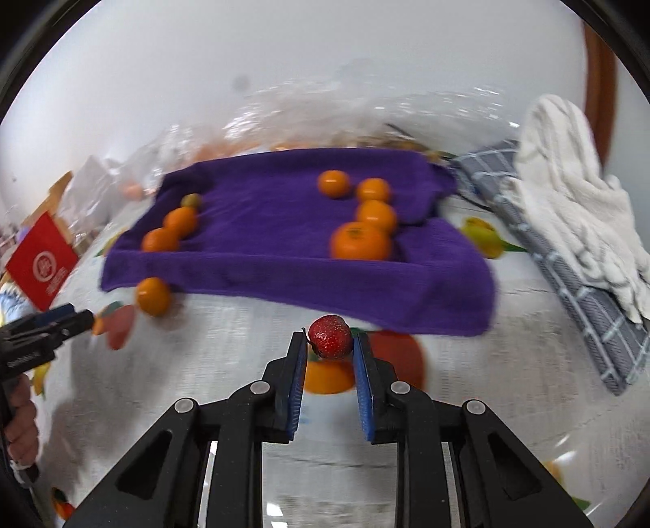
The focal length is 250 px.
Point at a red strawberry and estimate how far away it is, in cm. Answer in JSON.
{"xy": [330, 336], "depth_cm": 11.3}
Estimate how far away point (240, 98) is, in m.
0.342
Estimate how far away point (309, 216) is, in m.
0.246
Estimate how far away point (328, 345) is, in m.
0.112
